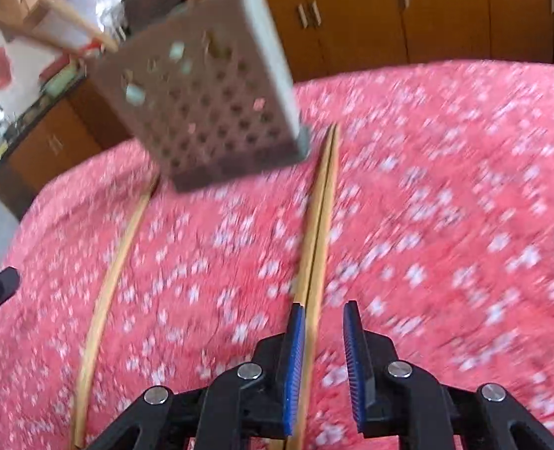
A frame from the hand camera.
The z-distance from the camera to point (368,94) is 28 cm.
Along the camera's viewing axis, point (306,364) is 14 cm out.
The camera sees point (91,188) at a depth of 39 cm.
As for point (217,37) and point (408,394), the farther away is point (217,37).
The vector from point (408,394) to point (368,94) has a length of 29 cm.
Along the camera's viewing axis, point (317,70) is 131 cm out.
